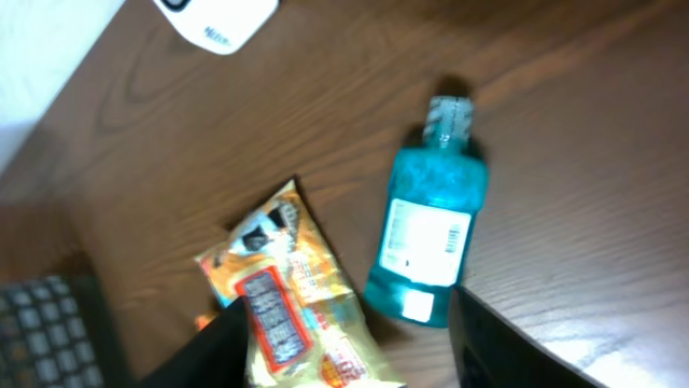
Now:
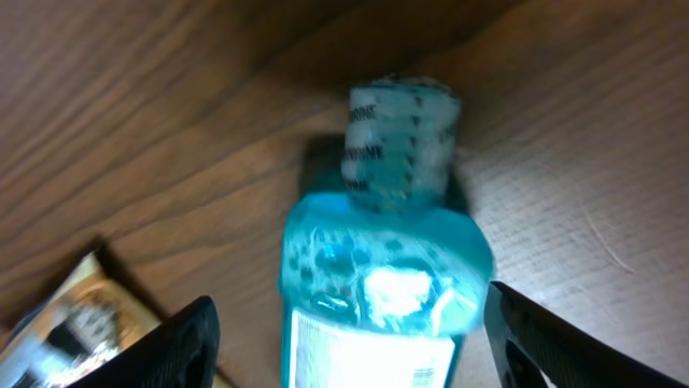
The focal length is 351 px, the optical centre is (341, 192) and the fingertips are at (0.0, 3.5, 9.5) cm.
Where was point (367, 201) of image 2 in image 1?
[433, 141]
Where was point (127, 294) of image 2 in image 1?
[303, 205]
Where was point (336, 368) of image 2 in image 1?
[410, 225]
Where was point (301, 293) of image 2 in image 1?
[398, 189]
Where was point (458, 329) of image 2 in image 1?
[472, 207]
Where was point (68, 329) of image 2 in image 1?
[278, 211]
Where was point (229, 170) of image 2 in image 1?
[370, 142]
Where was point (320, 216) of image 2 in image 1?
[412, 151]
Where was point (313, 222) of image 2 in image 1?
[408, 153]
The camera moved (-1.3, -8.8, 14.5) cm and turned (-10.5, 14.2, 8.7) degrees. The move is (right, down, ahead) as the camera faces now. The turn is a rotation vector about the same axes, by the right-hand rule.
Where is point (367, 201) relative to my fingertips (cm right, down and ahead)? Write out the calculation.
In image 1: (433, 141)
Lens distortion: small
Without the rotation = (433, 141) rotated by (10.5, -14.2, -8.7) degrees = (332, 68)
Parallax in y = 68 - 201 = -133 px
Pixels from centre = 68 - 192 = -124 px
Depth = (focal length * move down - pixels from centre * move ahead) / parallax = (351 * (-8.8) - (-124) * 14.5) / (-133) = (-3088.8 - (-1798)) / (-133) = -1290.8 / (-133) = 9.7 cm
Right of the camera = (x - centre x) * depth / focal length = (367 - 341) * 9.7 / 351 = 0.7 cm
Down from the camera = (y - centre y) * depth / focal length = (201 - 192) * 9.7 / 351 = 0.2 cm
Offset = (right, down, depth) - fingertips = (0.7, 0.2, 9.7) - (0.0, 3.5, 9.5) = (0.7, -3.3, 0.2) cm
Between the fingers? no
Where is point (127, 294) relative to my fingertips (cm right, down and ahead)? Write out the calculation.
In image 1: (303, 205)
Lens distortion: small
Without the rotation = (303, 205) rotated by (10.5, -14.2, -8.7) degrees = (207, 152)
Parallax in y = 152 - 294 = -142 px
Pixels from centre = 152 - 192 = -40 px
Depth = (focal length * move down - pixels from centre * move ahead) / parallax = (351 * (-8.8) - (-40) * 14.5) / (-142) = (-3088.8 - (-580)) / (-142) = -2508.8 / (-142) = 17.7 cm
Right of the camera = (x - centre x) * depth / focal length = (127 - 341) * 17.7 / 351 = -10.8 cm
Down from the camera = (y - centre y) * depth / focal length = (294 - 192) * 17.7 / 351 = 5.1 cm
Offset = (right, down, depth) - fingertips = (-10.8, 5.1, 17.7) - (0.0, 3.5, 9.5) = (-10.8, 1.6, 8.2) cm
Between the fingers? no
